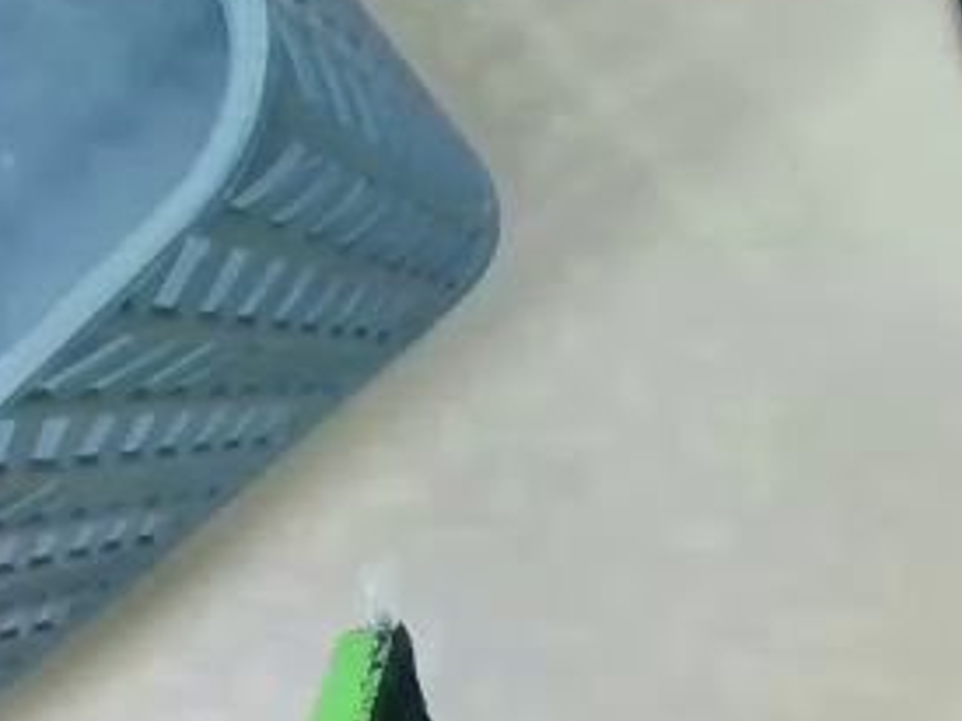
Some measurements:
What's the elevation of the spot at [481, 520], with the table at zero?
roughly 0.0 centimeters

